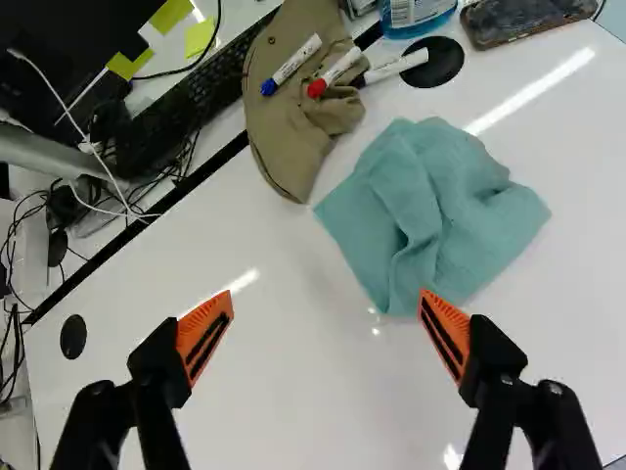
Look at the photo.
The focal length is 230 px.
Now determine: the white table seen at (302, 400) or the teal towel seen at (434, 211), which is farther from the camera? the white table
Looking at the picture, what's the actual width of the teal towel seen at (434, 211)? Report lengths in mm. 214 millimetres
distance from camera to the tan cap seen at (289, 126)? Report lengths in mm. 371 millimetres
